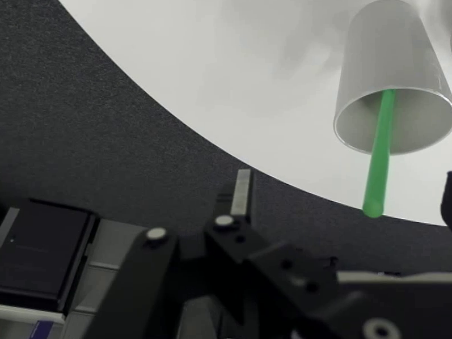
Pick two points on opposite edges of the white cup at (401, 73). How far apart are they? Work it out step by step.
Actual size ≈ 7.6 cm
Edges: (337, 99), (437, 59)
Size in pixels = √((437 - 337)² + (99 - 59)²) = 108 px
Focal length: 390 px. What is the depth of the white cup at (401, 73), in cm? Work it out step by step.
Distance from the camera = focal length · actual size / size in pixels = 390 · 7.6 / 108 = 27.4 cm
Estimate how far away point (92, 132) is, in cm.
194.4
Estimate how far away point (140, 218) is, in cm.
292.9
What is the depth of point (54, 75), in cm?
158.8
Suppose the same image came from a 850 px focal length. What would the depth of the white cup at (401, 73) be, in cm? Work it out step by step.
Distance from the camera = focal length · actual size / size in pixels = 850 · 7.6 / 108 = 59.8 cm
